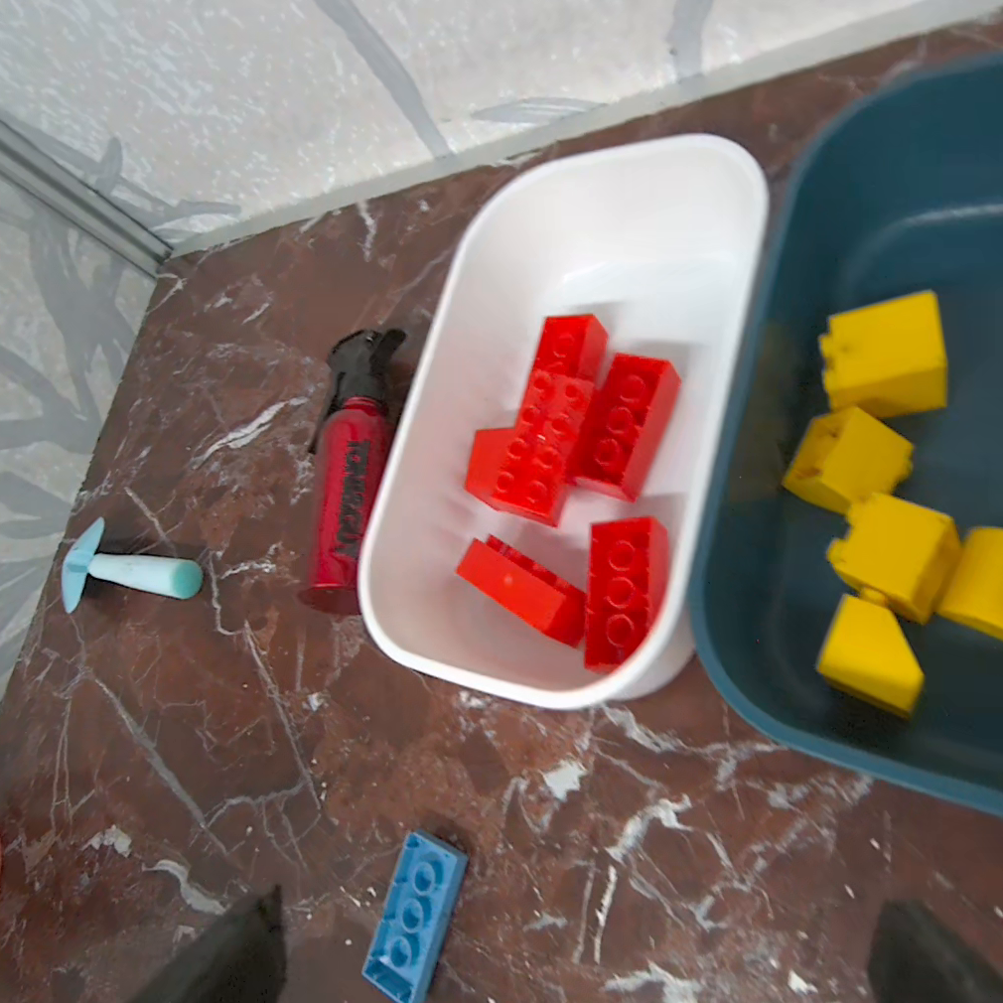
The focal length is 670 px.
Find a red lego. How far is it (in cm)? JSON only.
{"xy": [497, 567], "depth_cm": 32.2}
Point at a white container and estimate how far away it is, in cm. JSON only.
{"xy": [629, 231], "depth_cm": 35.7}
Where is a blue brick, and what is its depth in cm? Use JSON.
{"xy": [430, 869], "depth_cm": 31.6}
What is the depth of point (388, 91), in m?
0.492
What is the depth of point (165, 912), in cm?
40.6
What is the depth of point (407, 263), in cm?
48.5
